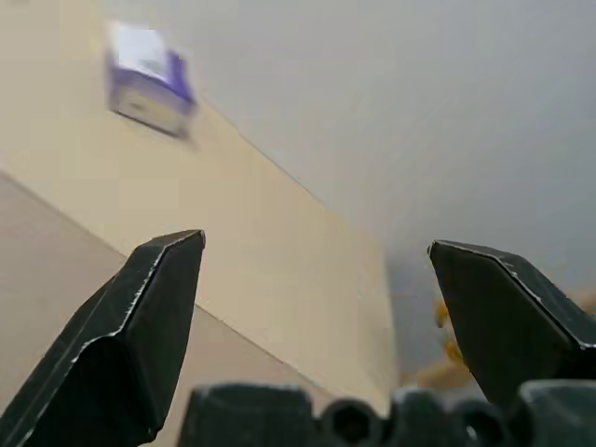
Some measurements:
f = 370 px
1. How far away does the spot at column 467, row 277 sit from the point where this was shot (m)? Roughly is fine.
That's 0.09 metres.
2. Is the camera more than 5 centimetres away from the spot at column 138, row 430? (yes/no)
Yes.
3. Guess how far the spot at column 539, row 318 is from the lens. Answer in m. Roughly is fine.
Approximately 0.06 metres.
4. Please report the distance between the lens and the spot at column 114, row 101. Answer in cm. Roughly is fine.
Depth: 45 centimetres.
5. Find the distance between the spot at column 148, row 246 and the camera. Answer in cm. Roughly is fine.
The camera is 8 centimetres from the spot at column 148, row 246.
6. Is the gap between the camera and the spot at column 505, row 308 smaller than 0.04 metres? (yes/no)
No.
